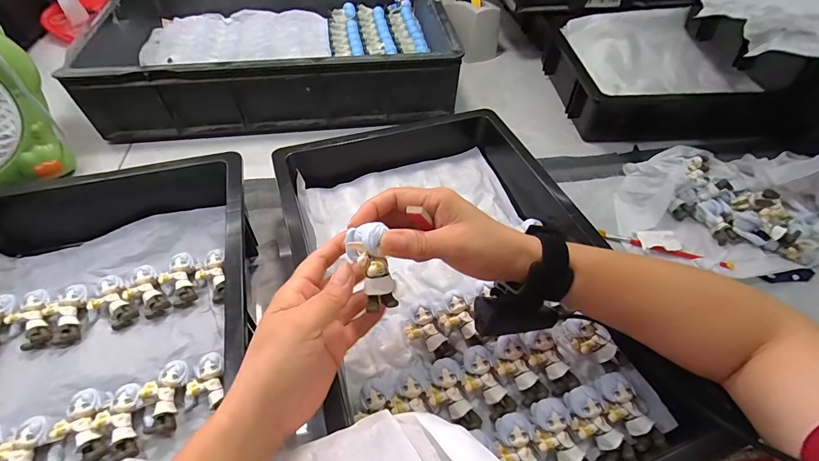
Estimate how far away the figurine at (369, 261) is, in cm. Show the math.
Endpoints: (364, 223), (376, 312)
True span ≈ 6.3 cm
Apparent span = √((376 - 364)² + (312 - 223)²) = 90 px
Focal length ≈ 370 px
Depth = focal length × true span / apparent span = 370 × 6.3 / 90 = 25.9 cm
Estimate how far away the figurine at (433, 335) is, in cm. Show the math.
Endpoints: (411, 305), (444, 358)
True span ≈ 6.2 cm
Apparent span = √((444 - 411)² + (358 - 305)²) = 62 px
Depth = focal length × true span / apparent span = 370 × 6.2 / 62 = 37.0 cm
